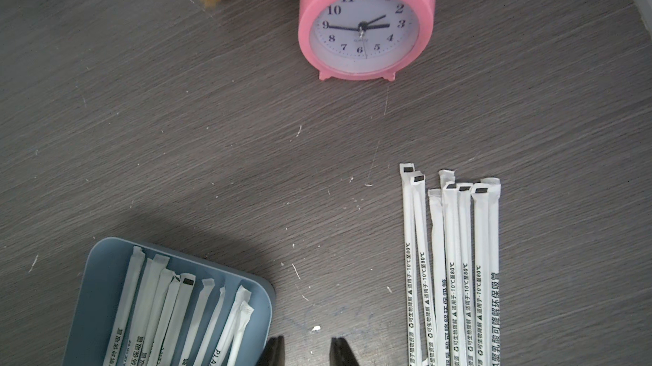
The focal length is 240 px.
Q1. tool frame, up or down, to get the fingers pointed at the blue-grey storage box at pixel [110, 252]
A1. down

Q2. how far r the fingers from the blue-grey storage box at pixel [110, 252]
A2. 246 mm

